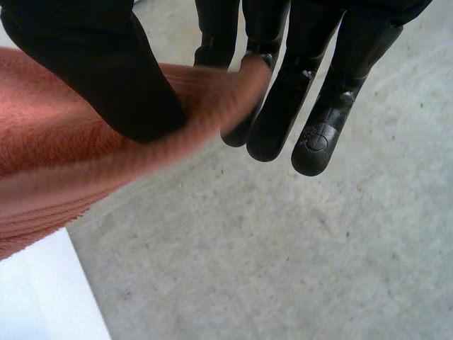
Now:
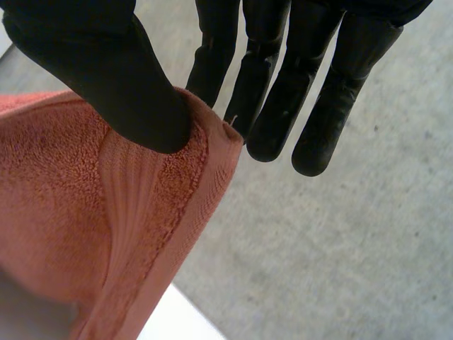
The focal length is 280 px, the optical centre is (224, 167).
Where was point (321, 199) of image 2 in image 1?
[278, 288]
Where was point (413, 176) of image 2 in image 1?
[371, 294]
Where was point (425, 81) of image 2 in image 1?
[404, 204]
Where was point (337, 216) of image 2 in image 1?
[288, 310]
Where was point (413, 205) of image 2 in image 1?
[364, 324]
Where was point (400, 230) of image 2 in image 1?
out of view
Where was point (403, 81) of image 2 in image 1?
[383, 198]
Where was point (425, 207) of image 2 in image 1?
[376, 329]
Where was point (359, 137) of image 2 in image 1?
[329, 238]
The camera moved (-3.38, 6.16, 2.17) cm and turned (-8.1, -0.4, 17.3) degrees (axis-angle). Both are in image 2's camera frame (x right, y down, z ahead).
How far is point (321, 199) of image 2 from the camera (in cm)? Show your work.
Same point in image 1: (278, 288)
Lens distortion: small
With the camera's turn undone = (278, 288) rotated by (8.1, 0.4, -17.3) degrees = (304, 224)
Parallax in y = 224 - 199 = 25 px
Pixels from centre = 224 - 167 = 57 px
Depth = (focal length · move down - pixels from centre · move ahead) / parallax = (280 · 6.16 - 57 · 2.17) / 25 = (1724.8 - 123.69) / 25 = 1601.11 / 25 = 64.0 cm
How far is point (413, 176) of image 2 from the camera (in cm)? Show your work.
Same point in image 1: (371, 294)
Lens distortion: small
With the camera's turn undone = (371, 294) rotated by (8.1, 0.4, -17.3) degrees = (392, 203)
Parallax in y = 203 - 176 = 27 px
Pixels from centre = 203 - 167 = 36 px
Depth = (focal length · move down - pixels from centre · move ahead) / parallax = (280 · 6.16 - 36 · 2.17) / 27 = (1724.8 - 78.12) / 27 = 1646.68 / 27 = 61.0 cm
